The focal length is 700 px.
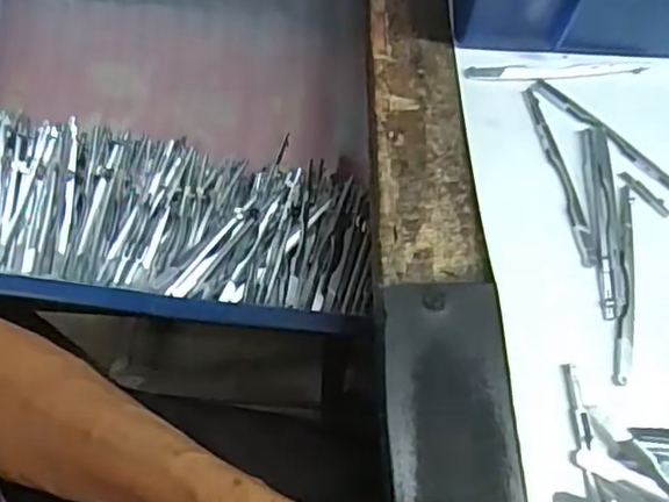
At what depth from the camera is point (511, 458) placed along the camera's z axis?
29.5cm

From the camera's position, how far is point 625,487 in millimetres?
295

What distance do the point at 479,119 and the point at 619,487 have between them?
0.190 metres

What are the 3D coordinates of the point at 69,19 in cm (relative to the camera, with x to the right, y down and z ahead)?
(-23.5, -20.5, 61.6)

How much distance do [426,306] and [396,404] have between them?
0.157 feet

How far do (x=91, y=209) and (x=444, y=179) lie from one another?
24.4cm

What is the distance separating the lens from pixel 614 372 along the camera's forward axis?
321mm

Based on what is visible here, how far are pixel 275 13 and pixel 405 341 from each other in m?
0.369

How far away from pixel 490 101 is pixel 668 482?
0.203 m

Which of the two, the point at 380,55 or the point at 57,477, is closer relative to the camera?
the point at 57,477

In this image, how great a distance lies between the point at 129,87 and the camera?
56.9 cm

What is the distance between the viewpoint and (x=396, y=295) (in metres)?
0.323

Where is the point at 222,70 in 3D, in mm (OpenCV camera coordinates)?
(-103, -166, 638)

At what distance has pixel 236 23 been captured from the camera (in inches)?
23.40

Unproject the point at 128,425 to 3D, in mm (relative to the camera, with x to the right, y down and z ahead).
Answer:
(-81, 69, 274)

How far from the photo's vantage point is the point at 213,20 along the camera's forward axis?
23.41 inches

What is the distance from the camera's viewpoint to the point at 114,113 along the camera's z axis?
578 mm

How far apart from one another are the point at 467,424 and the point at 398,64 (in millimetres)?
199

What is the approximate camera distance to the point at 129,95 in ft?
1.874

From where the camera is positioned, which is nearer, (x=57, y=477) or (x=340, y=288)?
(x=57, y=477)

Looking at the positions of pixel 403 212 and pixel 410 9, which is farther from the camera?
pixel 410 9

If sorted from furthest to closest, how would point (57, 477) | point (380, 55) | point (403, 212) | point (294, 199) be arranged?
1. point (294, 199)
2. point (380, 55)
3. point (403, 212)
4. point (57, 477)

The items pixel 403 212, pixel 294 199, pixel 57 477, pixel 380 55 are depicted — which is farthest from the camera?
pixel 294 199
